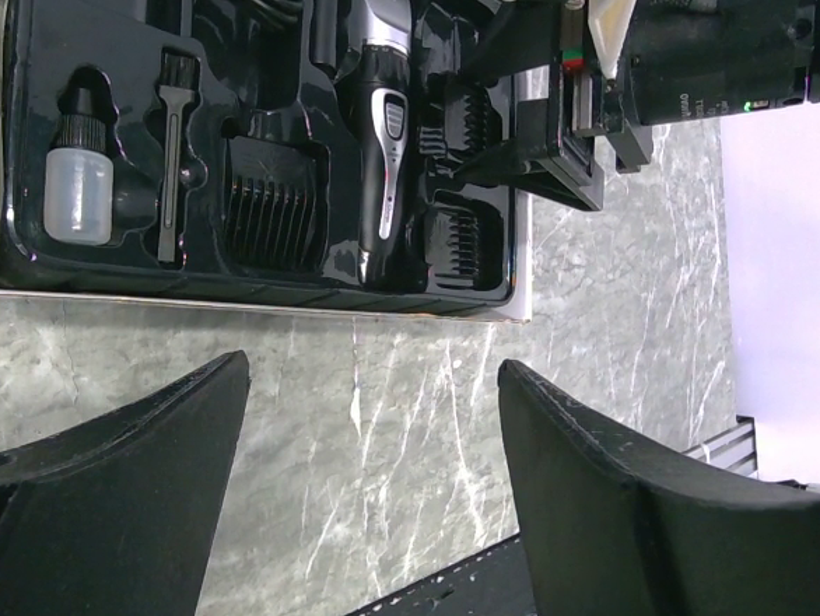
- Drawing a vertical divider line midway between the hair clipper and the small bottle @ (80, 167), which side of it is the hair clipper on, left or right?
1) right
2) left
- 1)
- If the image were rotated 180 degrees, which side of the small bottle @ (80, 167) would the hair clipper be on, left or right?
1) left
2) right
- 1)
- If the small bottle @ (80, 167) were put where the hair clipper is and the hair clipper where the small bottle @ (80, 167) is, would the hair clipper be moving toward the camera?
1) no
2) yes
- 2)
